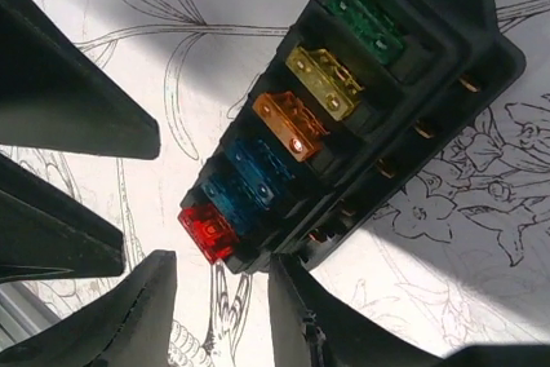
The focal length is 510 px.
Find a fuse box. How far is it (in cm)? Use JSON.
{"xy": [395, 56], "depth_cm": 10.4}
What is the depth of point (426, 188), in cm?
14.2
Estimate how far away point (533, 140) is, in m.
0.12
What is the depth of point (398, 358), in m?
0.07
